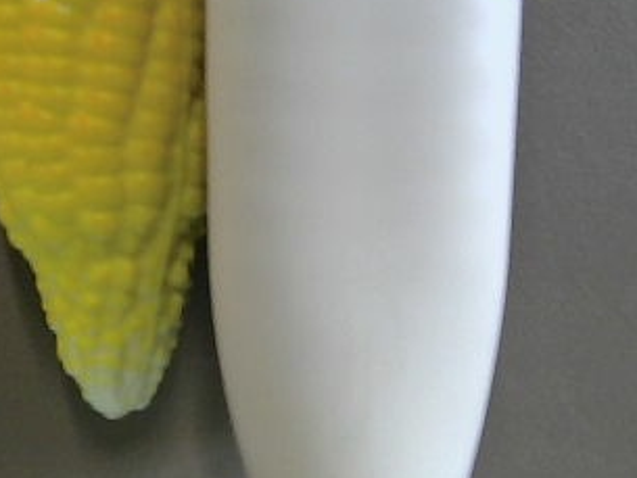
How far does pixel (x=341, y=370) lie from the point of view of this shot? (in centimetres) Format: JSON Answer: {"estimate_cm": 10.5}
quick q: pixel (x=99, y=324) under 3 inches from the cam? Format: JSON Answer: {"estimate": false}
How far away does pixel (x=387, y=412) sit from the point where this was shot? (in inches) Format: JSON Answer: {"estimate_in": 4.1}
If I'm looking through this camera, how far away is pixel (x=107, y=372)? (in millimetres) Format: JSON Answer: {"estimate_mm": 151}
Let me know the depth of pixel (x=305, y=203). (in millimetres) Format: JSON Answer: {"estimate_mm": 106}
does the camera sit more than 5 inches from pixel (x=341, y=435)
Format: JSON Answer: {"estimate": false}
